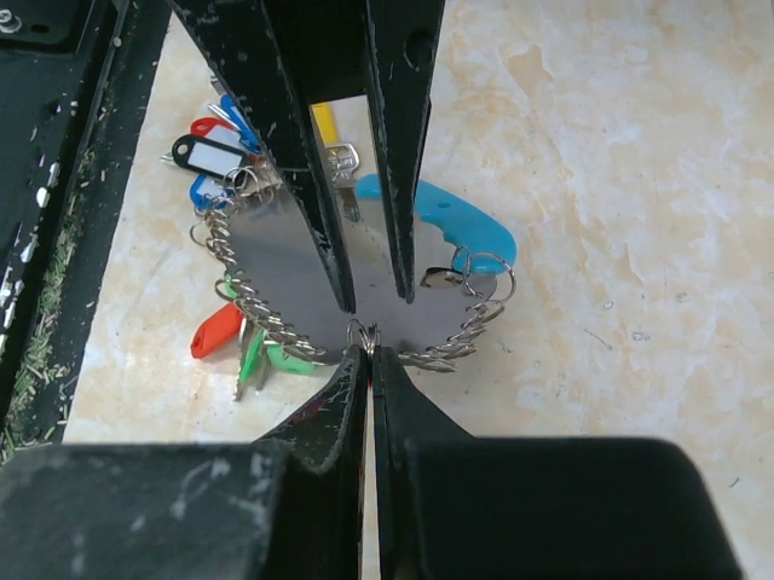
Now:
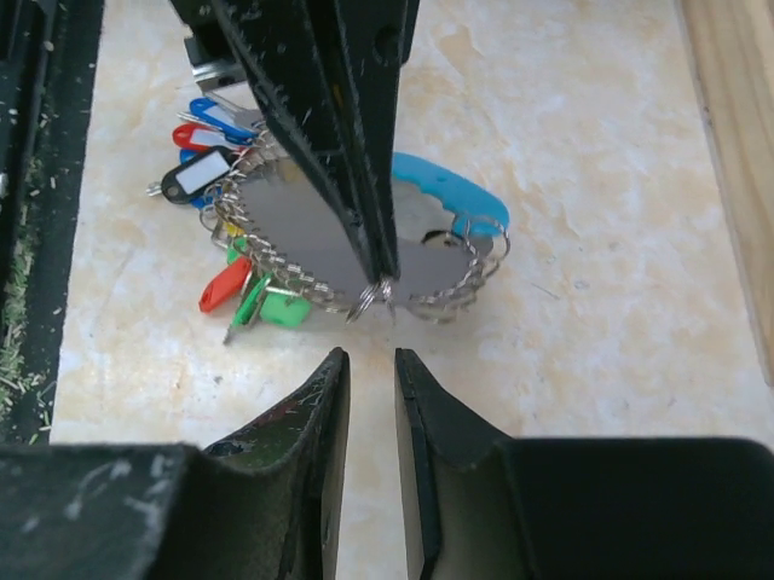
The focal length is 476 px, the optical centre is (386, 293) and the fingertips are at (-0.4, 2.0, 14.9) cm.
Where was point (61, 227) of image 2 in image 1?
[104, 221]
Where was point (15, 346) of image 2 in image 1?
[45, 335]
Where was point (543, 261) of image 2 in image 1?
[599, 305]
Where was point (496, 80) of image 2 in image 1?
[565, 105]
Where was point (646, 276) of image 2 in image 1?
[716, 333]
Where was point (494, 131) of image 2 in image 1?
[557, 159]
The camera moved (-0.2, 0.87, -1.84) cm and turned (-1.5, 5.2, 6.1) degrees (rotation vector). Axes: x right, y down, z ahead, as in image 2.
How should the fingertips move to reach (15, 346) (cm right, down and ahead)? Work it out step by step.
Match in image 1: (45, 335)
Lens distortion: small
Without the rotation = (45, 335) rotated by (1.5, -5.2, -6.1) degrees = (-17, 366)
Disparity in x = -17 - 15 = -32 px
Pixels from centre = -17 - 386 = -403 px
Depth = (focal length * move right - pixels from centre * move ahead) / disparity = (476 * (-0.2) - (-403) * (-1.84)) / (-32) = (-95.2 - 741.52) / (-32) = -836.72 / (-32) = 26.1 cm
Right of the camera: about -20.7 cm
Down from the camera: about 2.9 cm
Offset = (right, down, depth) - fingertips = (-20.7, 2.9, 26.1) - (-0.4, 2.0, 14.9) = (-20.3, 0.9, 11.2) cm
Between the fingers? no
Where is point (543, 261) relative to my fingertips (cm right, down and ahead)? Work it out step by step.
Match in image 1: (599, 305)
Lens distortion: small
Without the rotation = (599, 305) rotated by (1.5, -5.2, -6.1) degrees = (549, 273)
Disparity in y = 273 - 261 = 12 px
Pixels from centre = 273 - 293 = -20 px
Depth = (focal length * move down - pixels from centre * move ahead) / disparity = (476 * 0.87 - (-20) * (-1.84)) / 12 = (414.12 - 36.8) / 12 = 377.32 / 12 = 31.4 cm
Right of the camera = (x - centre x) * depth / focal length = (543 - 386) * 31.4 / 476 = 10.4 cm
Down from the camera = (y - centre y) * depth / focal length = (261 - 293) * 31.4 / 476 = -2.1 cm
Offset = (right, down, depth) - fingertips = (10.4, -2.1, 31.4) - (-0.4, 2.0, 14.9) = (10.8, -4.1, 16.5) cm
Between the fingers? no
